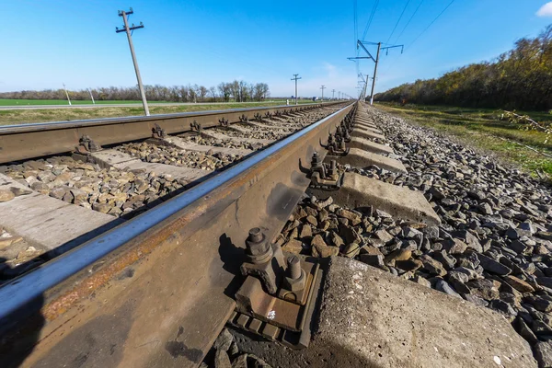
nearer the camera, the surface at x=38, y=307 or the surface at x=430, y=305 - The surface at x=38, y=307.
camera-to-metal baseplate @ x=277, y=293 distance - 496 millimeters.
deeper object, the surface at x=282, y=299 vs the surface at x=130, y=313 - The surface at x=282, y=299.
